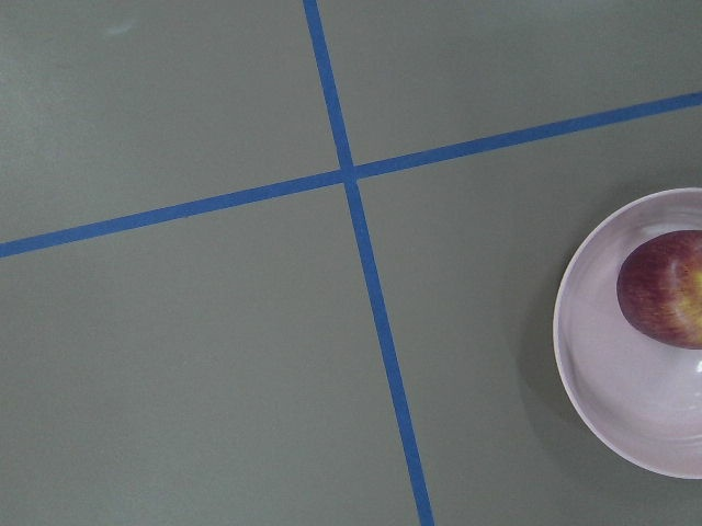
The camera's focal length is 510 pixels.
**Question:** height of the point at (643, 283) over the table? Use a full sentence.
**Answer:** Measured up from the table, the point at (643, 283) is at 5.3 cm.

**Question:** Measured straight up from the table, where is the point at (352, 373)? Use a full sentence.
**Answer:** Measured up from the table, the point at (352, 373) is at 0.0 cm.

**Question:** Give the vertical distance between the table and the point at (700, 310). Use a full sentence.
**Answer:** Measured up from the table, the point at (700, 310) is at 7.3 cm.

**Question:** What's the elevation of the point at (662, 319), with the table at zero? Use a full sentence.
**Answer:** The point at (662, 319) is 6.3 cm above the table.

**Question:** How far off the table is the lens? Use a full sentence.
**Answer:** The lens's height over the table is 37.4 cm.

